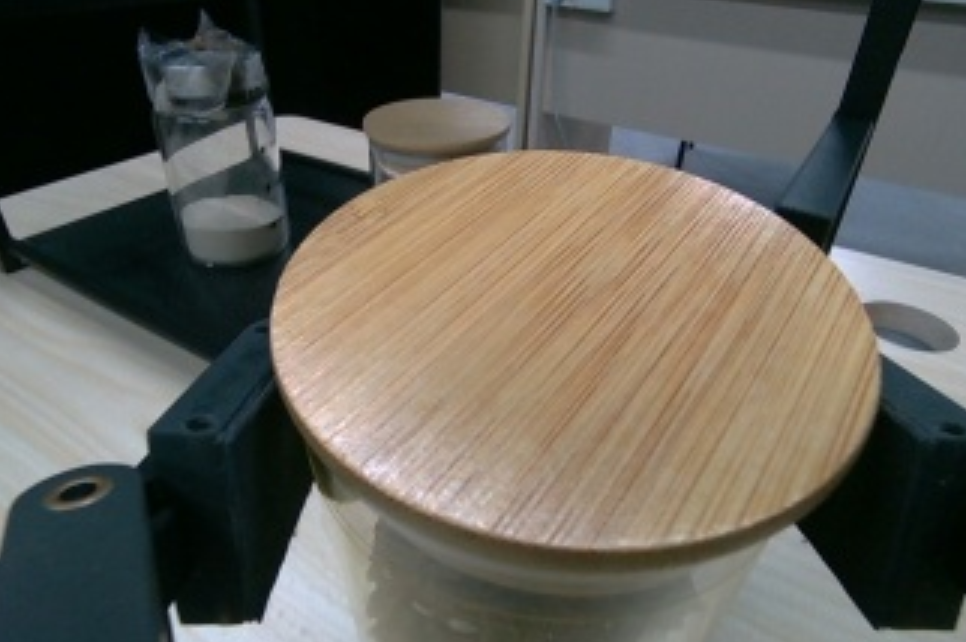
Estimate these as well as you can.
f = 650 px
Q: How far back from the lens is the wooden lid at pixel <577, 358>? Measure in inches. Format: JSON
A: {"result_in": 2.3}
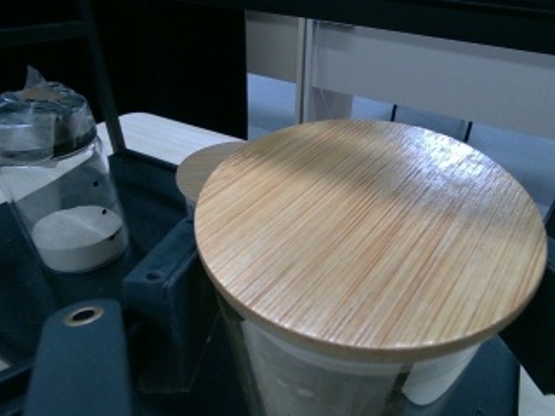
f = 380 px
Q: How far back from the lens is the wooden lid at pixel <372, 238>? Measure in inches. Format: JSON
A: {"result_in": 2.3}
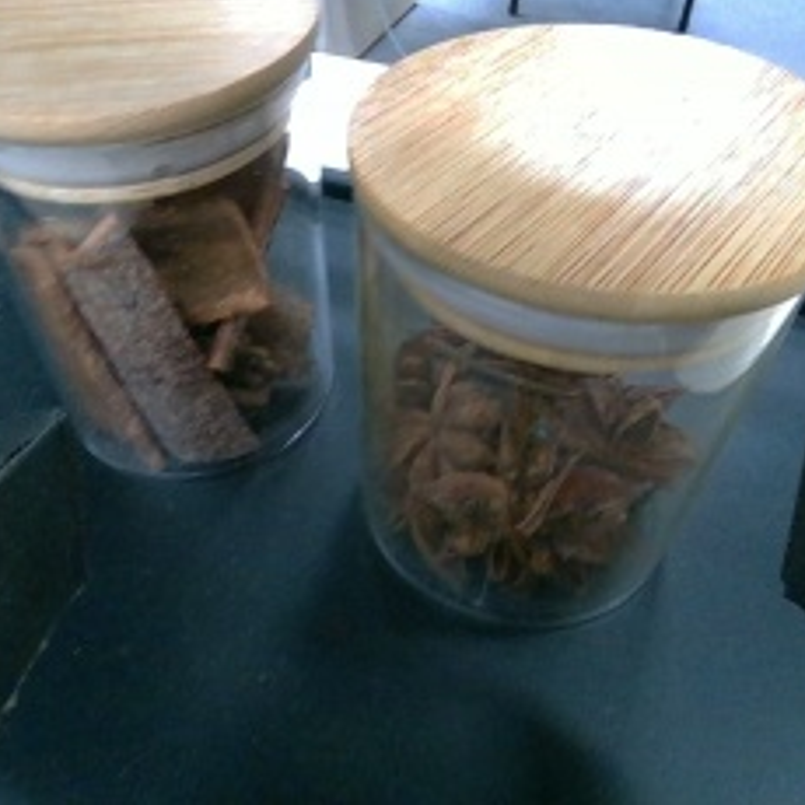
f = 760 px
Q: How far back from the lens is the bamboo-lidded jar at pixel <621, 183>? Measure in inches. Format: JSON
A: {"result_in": 3.7}
